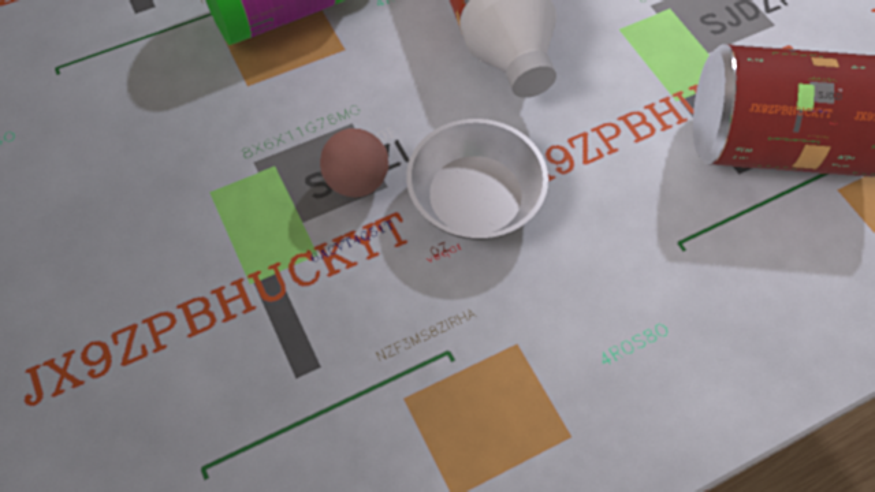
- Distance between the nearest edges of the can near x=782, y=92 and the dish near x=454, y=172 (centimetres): 9.9
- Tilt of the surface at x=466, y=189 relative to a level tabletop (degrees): 0
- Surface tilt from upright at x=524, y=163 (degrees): 29
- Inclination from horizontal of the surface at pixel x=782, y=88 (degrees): 20
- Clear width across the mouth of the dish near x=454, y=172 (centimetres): 8.0
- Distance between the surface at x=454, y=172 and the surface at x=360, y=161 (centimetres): 6.8
